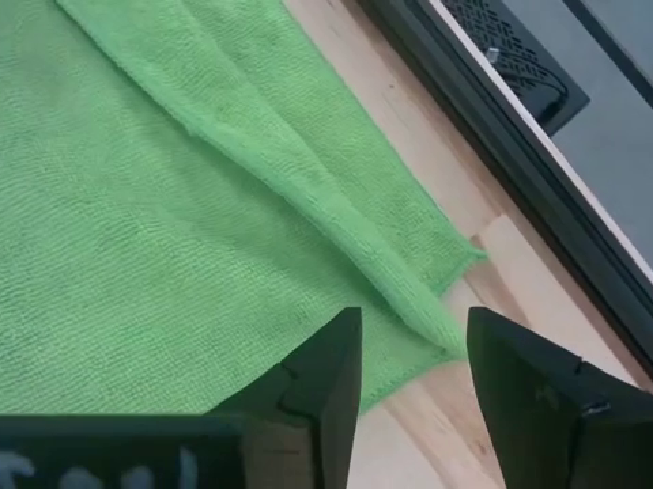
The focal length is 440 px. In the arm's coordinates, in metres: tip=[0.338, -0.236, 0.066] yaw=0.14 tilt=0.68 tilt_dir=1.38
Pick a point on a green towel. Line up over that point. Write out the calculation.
Green towel: pixel (182, 201)
Spot straight below the gripper: (349, 342)
Error right in the picture ≈ -0.072 m
Error up in the picture ≈ 0.056 m
Picture right, in the arm's axes = (cos(yaw), sin(yaw)) = (cos(0.14), sin(0.14)) = (0.990, 0.140)
Picture up, in the arm's axes = (-sin(yaw), cos(yaw)) = (-0.140, 0.990)
Move = error right × picture right + error up × picture up = -0.072 × (0.990, 0.140) + 0.056 × (-0.140, 0.990) = (-0.079, 0.045) m
Target = tip + move = (0.338, -0.236) + (-0.079, 0.045) = (0.259, -0.191) m
Distance to move = √((-0.079)² + 0.045²) = 0.091 m
Lined up to begin with (within 0.02 m)? 0.091 ≥ 0.02, so no
